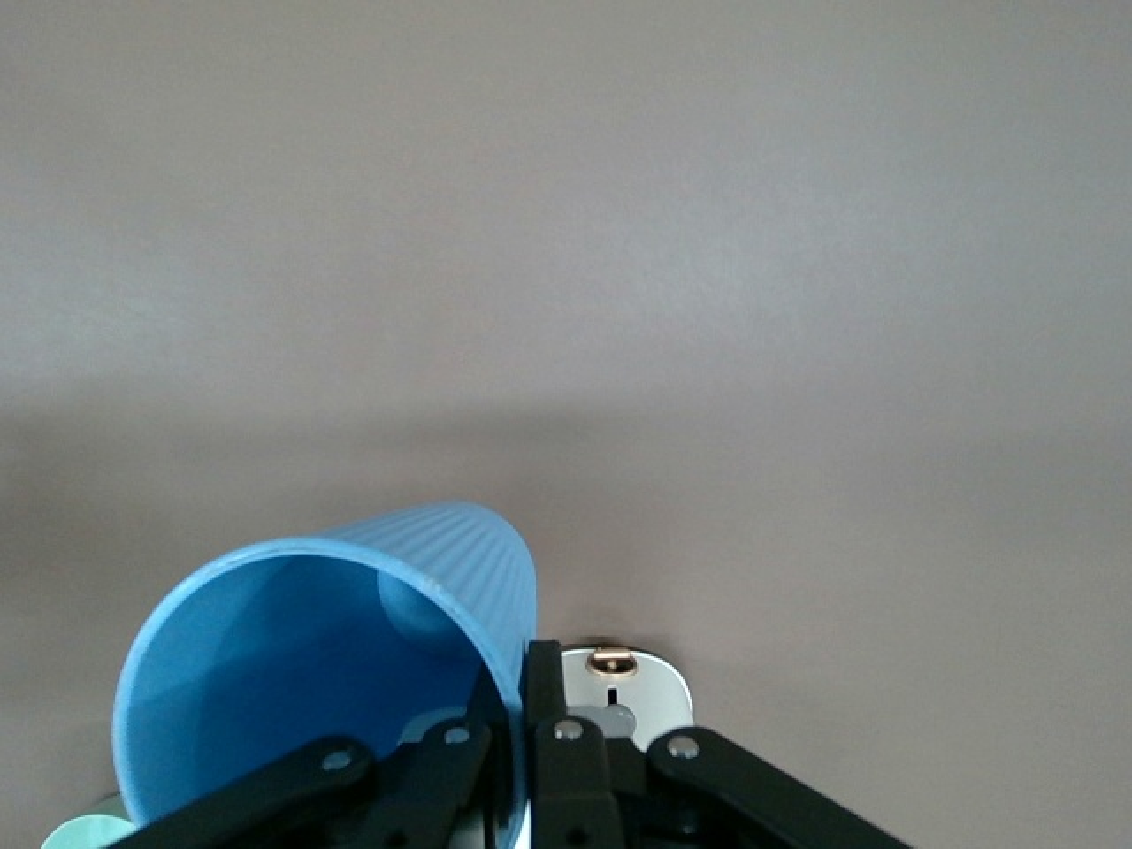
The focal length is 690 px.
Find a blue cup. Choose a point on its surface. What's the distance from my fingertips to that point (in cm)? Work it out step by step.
Where the fingertips would meet: pixel (525, 676), depth ≈ 16.4 cm
Blue cup: pixel (359, 628), depth ≈ 21.6 cm
Ahead = object depth − fingertip depth = 21.6 − 16.4 = 5.2 cm
Right of the fingertips ≈ -5.6 cm
Down from the fingertips ≈ 0.4 cm
Distance = √(ahead² + right² + down²) = √(5.2² + (-5.6)² + 0.4²) = 7.7 cm
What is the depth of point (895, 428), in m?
0.52
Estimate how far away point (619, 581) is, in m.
0.56
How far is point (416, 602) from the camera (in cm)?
23.0
